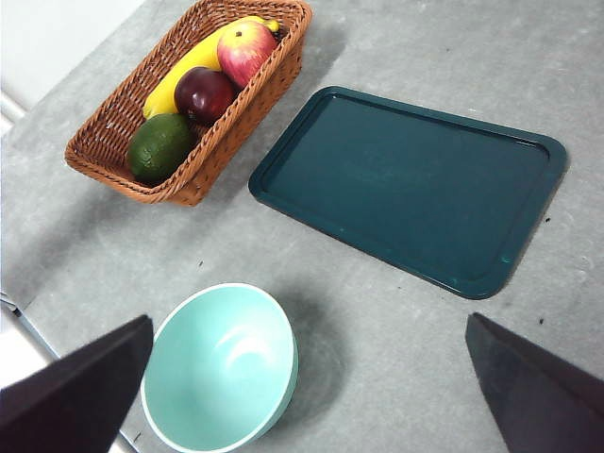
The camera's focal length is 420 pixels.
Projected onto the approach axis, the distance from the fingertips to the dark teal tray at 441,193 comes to 257 mm.
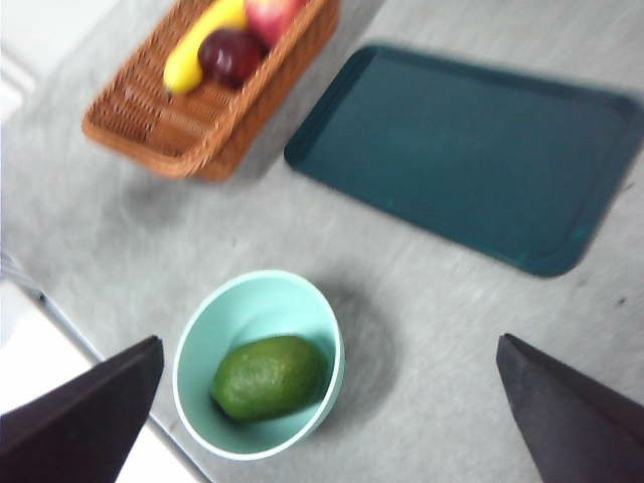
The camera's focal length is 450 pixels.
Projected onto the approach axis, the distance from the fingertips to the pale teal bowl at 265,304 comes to 202 mm.
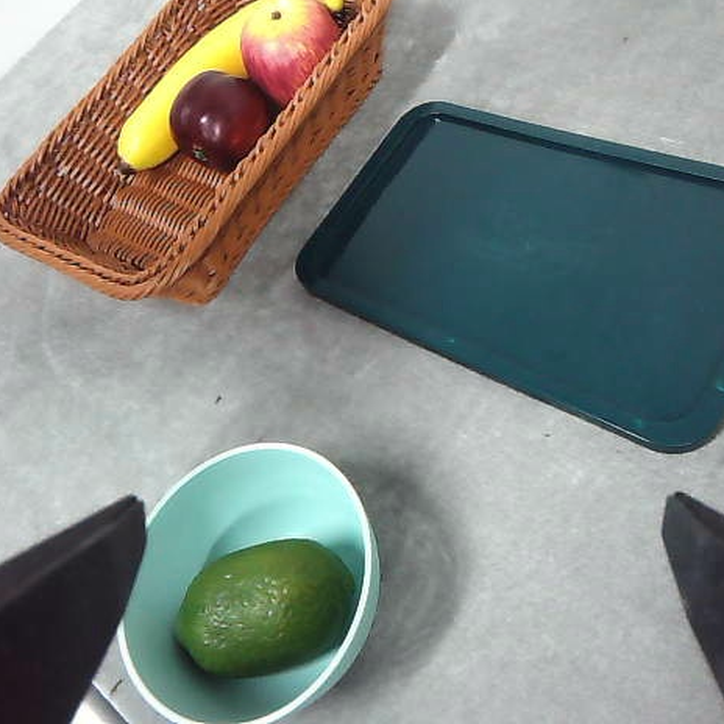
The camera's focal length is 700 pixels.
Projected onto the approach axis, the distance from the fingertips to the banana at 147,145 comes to 411 mm.
